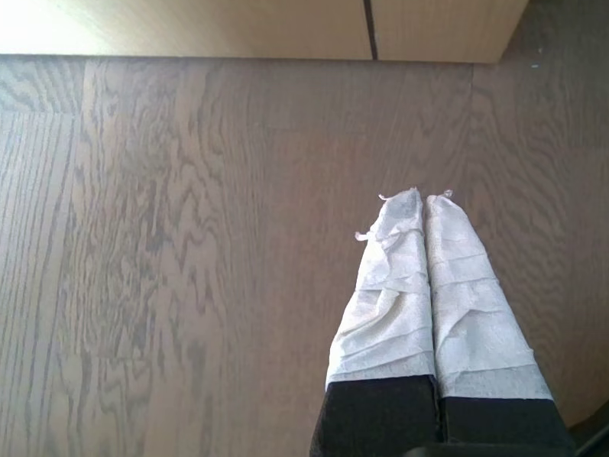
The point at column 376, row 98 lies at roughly 24.9 inches from the camera.
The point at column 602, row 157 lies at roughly 22.6 inches from the camera.
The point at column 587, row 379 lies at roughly 22.1 inches from the camera.
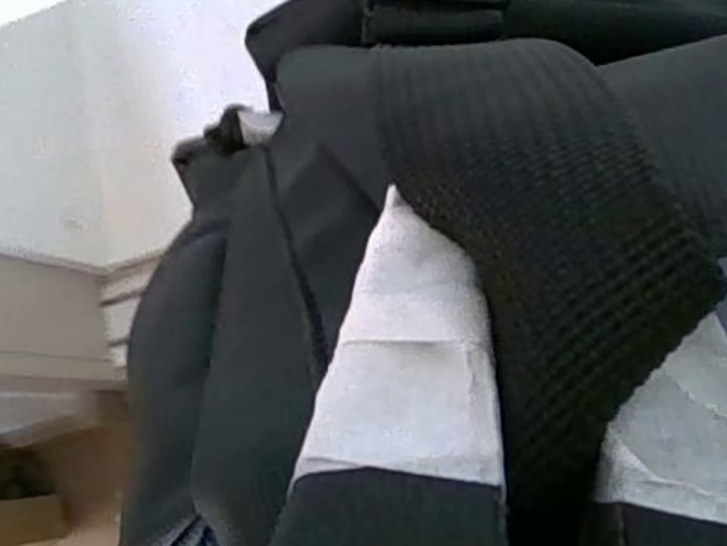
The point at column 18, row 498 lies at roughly 38.1 inches from the camera.
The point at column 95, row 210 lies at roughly 37.9 inches from the camera.
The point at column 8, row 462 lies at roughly 39.9 inches from the camera.
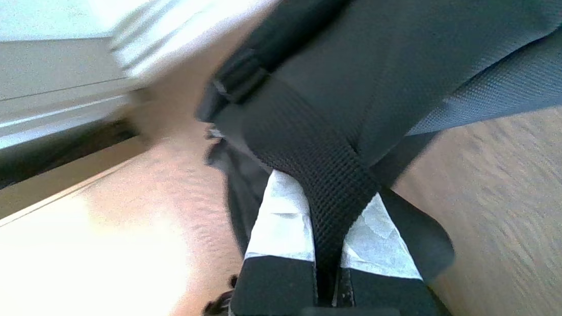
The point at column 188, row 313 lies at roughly 37.1 inches from the camera.
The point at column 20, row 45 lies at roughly 19.8 inches from the camera.
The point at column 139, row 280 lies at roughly 38.3 inches from the camera.
